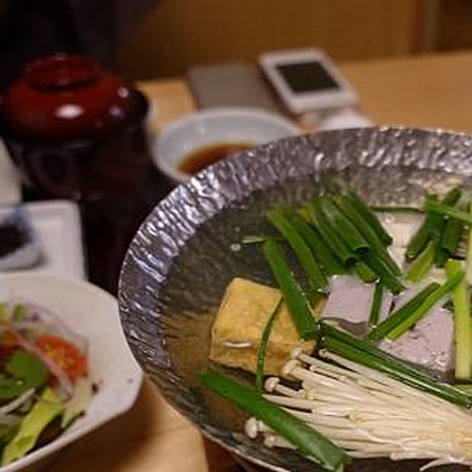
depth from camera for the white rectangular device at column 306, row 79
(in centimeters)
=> 70.8 centimeters
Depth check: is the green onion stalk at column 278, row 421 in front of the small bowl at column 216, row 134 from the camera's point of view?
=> Yes
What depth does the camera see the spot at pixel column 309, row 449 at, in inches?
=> 14.0 inches
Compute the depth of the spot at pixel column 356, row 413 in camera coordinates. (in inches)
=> 14.7 inches
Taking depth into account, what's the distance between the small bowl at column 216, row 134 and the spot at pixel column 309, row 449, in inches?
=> 13.1 inches
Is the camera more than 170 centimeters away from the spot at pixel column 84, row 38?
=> No
